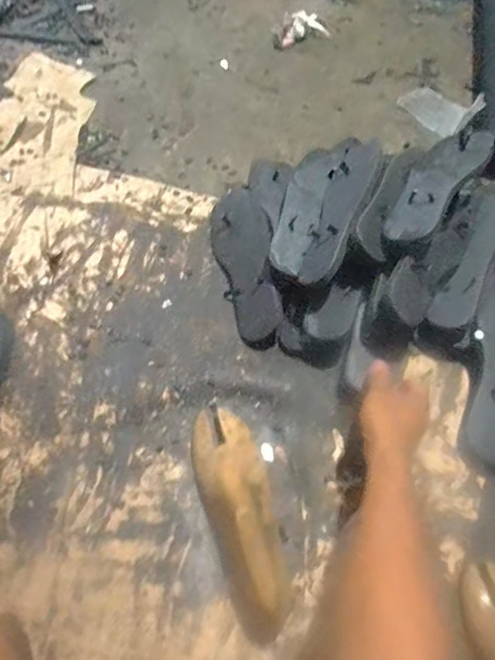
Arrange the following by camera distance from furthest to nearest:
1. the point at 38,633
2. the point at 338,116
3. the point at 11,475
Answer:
the point at 338,116 → the point at 11,475 → the point at 38,633

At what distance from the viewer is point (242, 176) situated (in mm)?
886

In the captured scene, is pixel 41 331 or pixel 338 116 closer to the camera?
pixel 41 331

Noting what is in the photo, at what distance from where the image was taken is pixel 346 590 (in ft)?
1.232

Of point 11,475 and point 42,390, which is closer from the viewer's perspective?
point 11,475

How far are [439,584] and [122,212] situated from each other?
69.9 cm

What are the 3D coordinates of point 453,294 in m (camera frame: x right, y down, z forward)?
(0.278, -0.048, 0.655)

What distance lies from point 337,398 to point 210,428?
17.3cm

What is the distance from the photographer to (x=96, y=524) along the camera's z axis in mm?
564

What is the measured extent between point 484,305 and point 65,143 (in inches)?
31.12

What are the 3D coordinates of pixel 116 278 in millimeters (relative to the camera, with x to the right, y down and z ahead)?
(-203, -80, 754)

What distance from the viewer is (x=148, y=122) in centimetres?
95.9

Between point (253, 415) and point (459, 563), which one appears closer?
point (459, 563)

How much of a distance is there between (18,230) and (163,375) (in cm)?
37.5

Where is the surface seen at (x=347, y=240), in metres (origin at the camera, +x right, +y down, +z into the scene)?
(0.126, -0.114, 0.613)

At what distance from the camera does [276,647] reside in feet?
1.653

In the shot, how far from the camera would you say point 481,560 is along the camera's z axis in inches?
20.95

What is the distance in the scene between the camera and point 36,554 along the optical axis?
1.784 feet

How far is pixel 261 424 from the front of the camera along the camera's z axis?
0.633m

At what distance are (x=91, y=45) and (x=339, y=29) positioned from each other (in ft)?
1.895

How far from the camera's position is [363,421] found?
0.518 m

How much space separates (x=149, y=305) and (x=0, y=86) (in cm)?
66.8

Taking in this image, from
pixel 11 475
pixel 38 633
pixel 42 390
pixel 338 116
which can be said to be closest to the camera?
pixel 38 633
